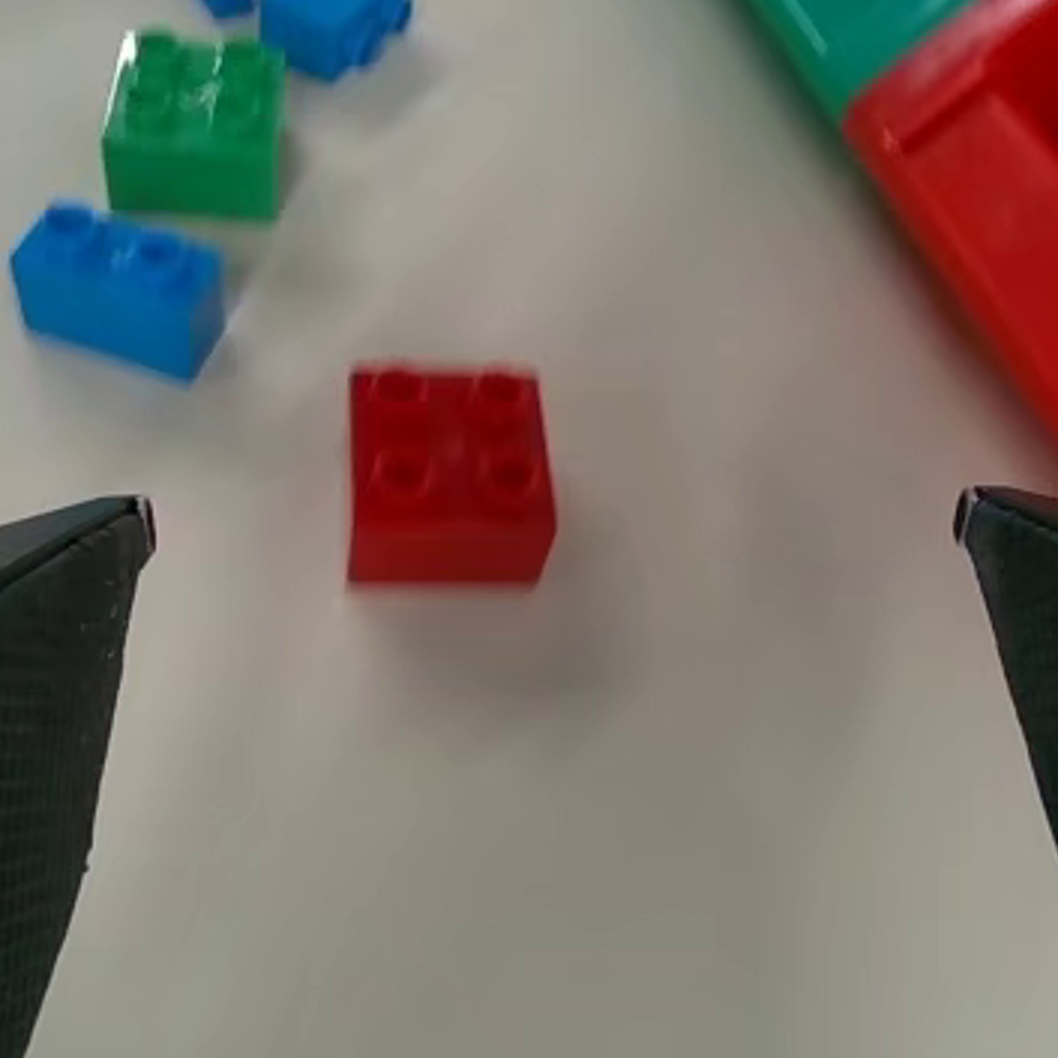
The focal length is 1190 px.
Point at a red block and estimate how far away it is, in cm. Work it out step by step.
Position in the image: (454, 508)
Edges: (452, 373), (452, 582)
Span in the image = 582 - 373 = 209 px
True span: about 3.5 cm
Depth = focal length * true span / span in the image = 1190 * 3.5 / 209 = 19.9 cm
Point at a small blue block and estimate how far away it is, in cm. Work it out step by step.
Position in the image: (127, 292)
Edges: (13, 254), (224, 322)
Span in the image = sqrt((224 - 13)^2 + (322 - 254)^2) = 222 px
True span: about 3.7 cm
Depth = focal length * true span / span in the image = 1190 * 3.7 / 222 = 19.8 cm
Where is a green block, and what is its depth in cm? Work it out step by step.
Position in the image: (196, 121)
Edges: (188, 215), (197, 44)
Span in the image = sqrt((197 - 188)^2 + (215 - 44)^2) = 171 px
True span: about 3.5 cm
Depth = focal length * true span / span in the image = 1190 * 3.5 / 171 = 24.4 cm
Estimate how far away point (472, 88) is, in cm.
27.6
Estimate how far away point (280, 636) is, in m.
0.19
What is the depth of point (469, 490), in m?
0.19
